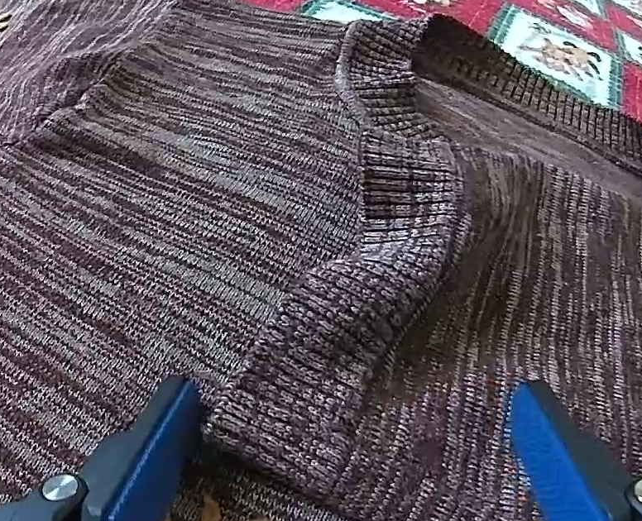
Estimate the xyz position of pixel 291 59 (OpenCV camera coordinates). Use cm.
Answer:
(-1.3, -8.5, 20.4)

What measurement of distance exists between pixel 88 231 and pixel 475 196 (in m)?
0.114

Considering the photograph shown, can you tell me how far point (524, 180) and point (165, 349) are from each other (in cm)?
12.4

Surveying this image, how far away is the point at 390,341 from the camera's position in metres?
0.123

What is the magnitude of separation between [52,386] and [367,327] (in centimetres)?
7.8

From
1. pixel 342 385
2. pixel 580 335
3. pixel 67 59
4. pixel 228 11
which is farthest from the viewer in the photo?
pixel 228 11

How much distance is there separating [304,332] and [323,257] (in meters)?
0.033

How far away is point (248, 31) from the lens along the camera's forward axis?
0.705 feet

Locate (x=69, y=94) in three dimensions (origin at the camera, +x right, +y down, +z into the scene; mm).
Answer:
(-94, -61, 165)

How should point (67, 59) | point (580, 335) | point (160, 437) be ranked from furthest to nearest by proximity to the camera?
point (67, 59) > point (580, 335) > point (160, 437)

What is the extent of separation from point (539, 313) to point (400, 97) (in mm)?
104

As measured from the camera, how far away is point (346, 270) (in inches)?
5.03

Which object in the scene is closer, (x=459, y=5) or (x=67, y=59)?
(x=67, y=59)

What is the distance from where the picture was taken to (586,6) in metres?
0.373

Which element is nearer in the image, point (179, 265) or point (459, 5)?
point (179, 265)

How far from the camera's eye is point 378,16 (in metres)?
0.254

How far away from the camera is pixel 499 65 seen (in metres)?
0.225

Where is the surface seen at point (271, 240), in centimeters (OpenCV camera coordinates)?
(-1.4, -0.6, 14.7)

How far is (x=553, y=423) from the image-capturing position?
0.087m

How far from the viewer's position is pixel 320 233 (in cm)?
15.1

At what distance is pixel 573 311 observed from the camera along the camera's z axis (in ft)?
0.461

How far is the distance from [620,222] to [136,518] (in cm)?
17.6

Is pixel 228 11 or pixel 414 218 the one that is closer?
pixel 414 218
